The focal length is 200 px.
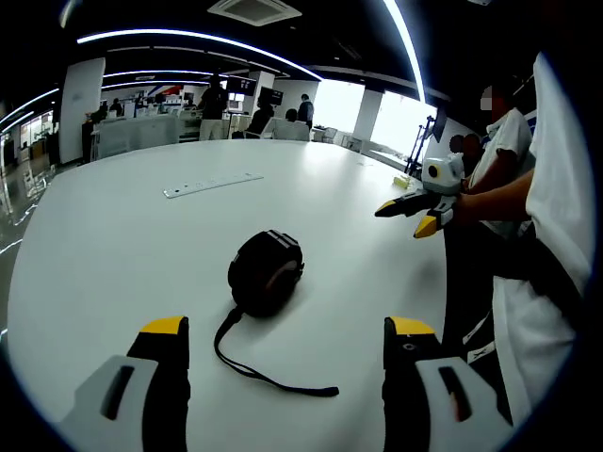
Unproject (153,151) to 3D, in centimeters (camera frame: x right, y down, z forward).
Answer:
(-64.1, -35.1, 66.4)

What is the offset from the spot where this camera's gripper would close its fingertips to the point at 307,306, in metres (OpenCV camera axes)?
(0.009, 0.037, 0.121)

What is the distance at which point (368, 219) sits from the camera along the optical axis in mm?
496

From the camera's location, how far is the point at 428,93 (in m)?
3.397

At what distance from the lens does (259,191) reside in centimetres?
49.0

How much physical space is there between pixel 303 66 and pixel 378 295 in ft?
21.682

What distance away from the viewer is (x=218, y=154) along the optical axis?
2.347ft

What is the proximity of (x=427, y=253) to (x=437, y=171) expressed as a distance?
22.4 cm

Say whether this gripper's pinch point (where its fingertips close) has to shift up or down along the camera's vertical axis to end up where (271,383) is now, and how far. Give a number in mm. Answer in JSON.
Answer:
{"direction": "down", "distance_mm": 83}

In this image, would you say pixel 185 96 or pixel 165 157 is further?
pixel 185 96

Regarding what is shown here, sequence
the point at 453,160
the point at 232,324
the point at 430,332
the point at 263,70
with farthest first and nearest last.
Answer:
the point at 263,70
the point at 453,160
the point at 232,324
the point at 430,332

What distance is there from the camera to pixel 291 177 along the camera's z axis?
0.641m

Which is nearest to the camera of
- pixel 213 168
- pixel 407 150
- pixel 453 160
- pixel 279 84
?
pixel 453 160

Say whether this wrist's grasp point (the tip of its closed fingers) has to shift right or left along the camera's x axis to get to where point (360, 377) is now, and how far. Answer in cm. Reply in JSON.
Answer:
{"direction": "right", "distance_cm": 6.4}

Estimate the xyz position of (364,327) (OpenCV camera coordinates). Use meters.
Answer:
(0.085, 0.123, 0.222)

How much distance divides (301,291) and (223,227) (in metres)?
0.176

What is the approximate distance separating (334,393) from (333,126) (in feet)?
21.000

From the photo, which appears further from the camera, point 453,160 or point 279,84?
point 279,84

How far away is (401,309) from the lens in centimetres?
25.6

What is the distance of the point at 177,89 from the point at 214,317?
7.266 metres

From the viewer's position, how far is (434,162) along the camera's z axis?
11.12 inches

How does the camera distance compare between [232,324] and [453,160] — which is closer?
[232,324]

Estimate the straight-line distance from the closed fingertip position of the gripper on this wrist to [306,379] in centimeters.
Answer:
9.7

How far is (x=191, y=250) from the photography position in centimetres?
26.5

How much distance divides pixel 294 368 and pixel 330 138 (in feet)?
19.374

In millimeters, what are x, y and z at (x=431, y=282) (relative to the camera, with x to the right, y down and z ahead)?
(266, 106, 323)

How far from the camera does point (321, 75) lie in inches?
195.54
